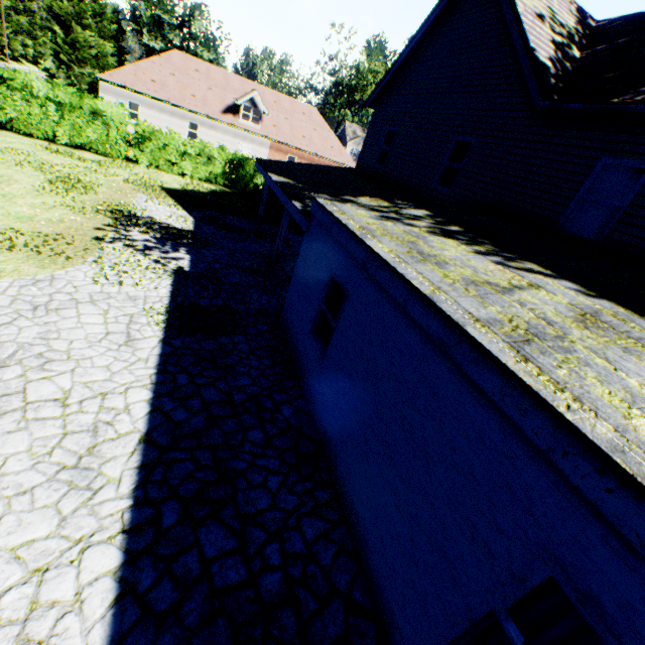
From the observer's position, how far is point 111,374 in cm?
564

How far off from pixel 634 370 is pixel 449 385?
4.85 ft

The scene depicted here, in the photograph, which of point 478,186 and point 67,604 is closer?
point 67,604

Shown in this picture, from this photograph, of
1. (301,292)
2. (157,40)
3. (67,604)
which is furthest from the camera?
(157,40)

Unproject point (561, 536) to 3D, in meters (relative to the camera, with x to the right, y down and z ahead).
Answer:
(1.65, 1.48, 2.23)

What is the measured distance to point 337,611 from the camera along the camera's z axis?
3758 millimetres

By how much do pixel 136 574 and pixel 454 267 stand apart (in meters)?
5.21

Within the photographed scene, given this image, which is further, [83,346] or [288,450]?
[83,346]

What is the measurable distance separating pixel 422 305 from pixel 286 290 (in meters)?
7.67

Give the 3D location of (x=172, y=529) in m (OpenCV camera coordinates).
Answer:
(-1.83, 2.53, 3.94)

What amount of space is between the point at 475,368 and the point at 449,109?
37.8ft

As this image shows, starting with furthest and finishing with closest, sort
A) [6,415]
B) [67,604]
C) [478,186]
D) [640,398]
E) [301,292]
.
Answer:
1. [478,186]
2. [301,292]
3. [6,415]
4. [67,604]
5. [640,398]

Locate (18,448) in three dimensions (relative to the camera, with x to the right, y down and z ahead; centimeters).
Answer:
(-392, 163, 416)

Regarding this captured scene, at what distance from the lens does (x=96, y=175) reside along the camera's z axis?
15.2 meters

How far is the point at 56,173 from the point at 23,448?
47.6 feet

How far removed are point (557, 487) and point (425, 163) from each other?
1204cm

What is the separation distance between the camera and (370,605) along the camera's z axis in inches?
154

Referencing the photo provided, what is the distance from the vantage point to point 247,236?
48.0ft

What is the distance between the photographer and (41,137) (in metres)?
18.2

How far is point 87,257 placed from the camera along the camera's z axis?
8.72 meters

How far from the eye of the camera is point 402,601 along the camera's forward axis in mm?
3531

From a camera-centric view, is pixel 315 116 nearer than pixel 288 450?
No

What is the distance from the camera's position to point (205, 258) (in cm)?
1109
